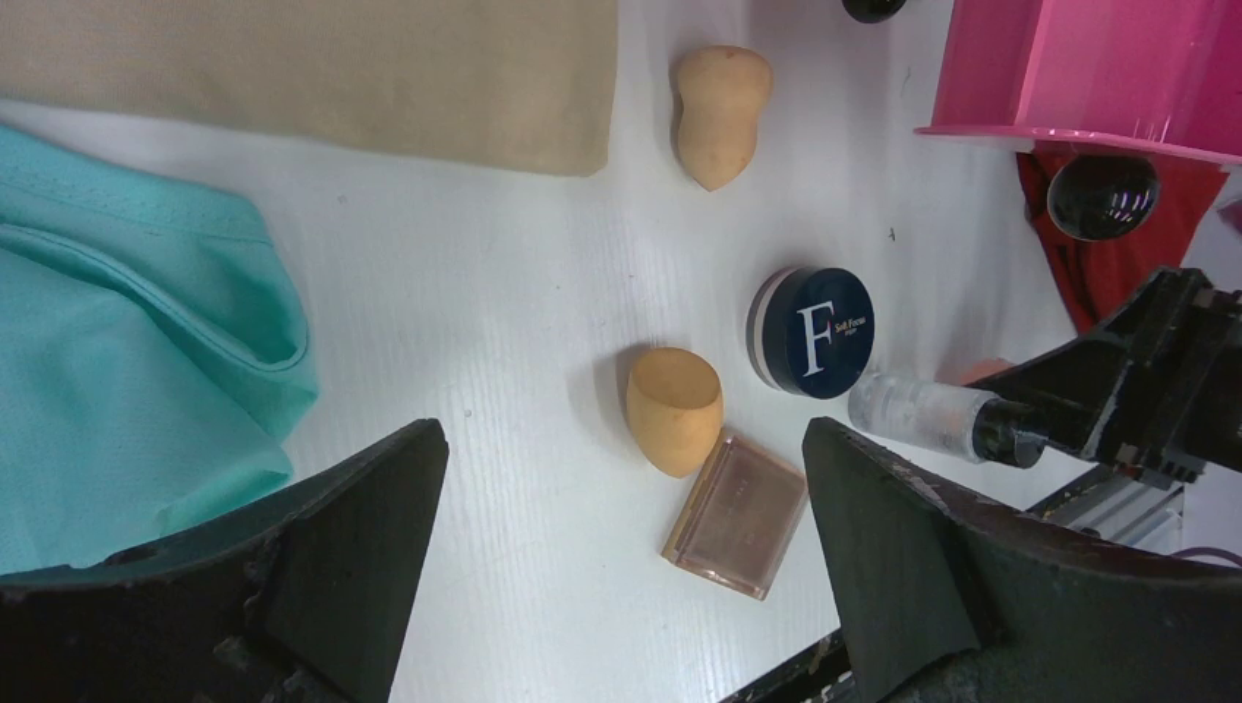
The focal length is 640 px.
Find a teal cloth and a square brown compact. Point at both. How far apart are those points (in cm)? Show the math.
Teal cloth: pixel (157, 372), depth ≈ 16.5 cm
Square brown compact: pixel (743, 508), depth ≈ 30.8 cm
Gap in the image plane ≈ 19.3 cm
Depth gap = 30.8 − 16.5 = 14.3 cm
Total distance = √(gap in the image plane² + depth gap²) = √(19.3² + 14.3²) = 24.0 cm
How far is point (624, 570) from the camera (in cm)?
28.5
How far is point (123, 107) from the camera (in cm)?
16.6
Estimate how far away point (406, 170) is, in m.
0.217
